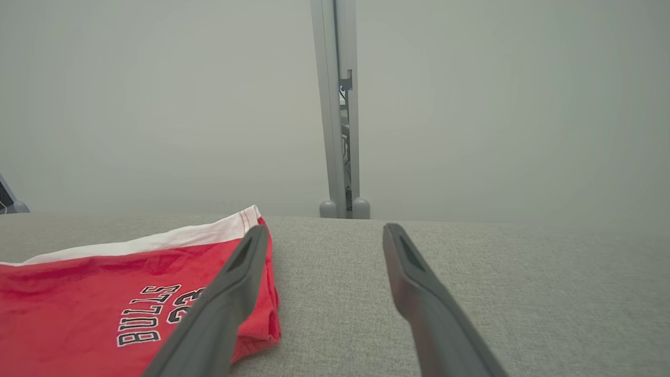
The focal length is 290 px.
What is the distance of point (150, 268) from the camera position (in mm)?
225

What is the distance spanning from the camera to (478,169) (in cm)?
57.5

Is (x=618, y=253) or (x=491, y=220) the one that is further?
(x=491, y=220)

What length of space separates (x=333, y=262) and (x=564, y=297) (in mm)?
179

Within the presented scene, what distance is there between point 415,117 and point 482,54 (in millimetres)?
140

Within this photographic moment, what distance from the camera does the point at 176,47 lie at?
0.551 m

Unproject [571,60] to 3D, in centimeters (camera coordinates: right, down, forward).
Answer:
(37.5, -20.4, 47.4)

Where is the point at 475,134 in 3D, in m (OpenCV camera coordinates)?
(0.258, -0.098, 0.547)

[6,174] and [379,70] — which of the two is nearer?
[379,70]

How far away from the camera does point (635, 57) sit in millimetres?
455

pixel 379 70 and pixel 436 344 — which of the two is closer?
pixel 436 344

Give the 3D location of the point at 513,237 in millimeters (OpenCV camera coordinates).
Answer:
(179, 49, 292)

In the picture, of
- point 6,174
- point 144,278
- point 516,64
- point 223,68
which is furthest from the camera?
point 6,174

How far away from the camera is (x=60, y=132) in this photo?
667 mm

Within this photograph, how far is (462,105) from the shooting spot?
1.740 ft

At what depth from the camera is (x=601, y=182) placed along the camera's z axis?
0.544 metres

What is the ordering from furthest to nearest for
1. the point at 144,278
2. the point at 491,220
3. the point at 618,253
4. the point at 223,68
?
the point at 491,220, the point at 223,68, the point at 618,253, the point at 144,278

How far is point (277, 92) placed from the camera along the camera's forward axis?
1.847 feet

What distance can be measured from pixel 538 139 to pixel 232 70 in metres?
0.579

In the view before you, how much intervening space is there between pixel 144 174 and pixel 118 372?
66.2 cm

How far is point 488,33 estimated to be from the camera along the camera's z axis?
478 millimetres

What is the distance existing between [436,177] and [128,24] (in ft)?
2.203

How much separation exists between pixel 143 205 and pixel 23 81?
38.3 centimetres
